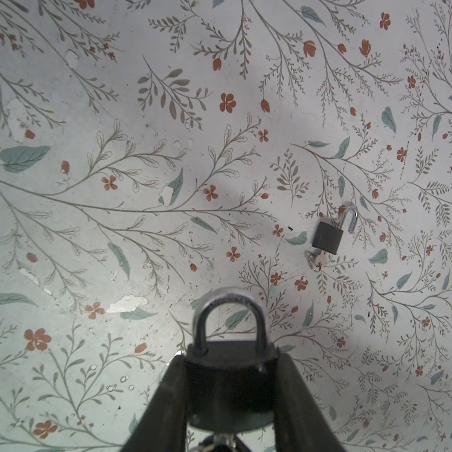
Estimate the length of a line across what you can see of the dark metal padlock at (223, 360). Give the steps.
Actual span ≈ 3.2 cm
Edge pixels: (185, 360), (277, 360)
Apparent span = 277 − 185 = 92 px
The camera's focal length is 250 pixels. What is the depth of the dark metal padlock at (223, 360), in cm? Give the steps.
Depth = focal length × actual span / apparent span = 250 × 3.2 / 92 = 8.7 cm
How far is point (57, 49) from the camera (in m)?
0.19
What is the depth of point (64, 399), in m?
0.22
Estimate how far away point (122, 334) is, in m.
0.23
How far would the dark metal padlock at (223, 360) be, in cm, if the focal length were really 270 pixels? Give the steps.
Depth = focal length × actual span / apparent span = 270 × 3.2 / 92 = 9.4 cm
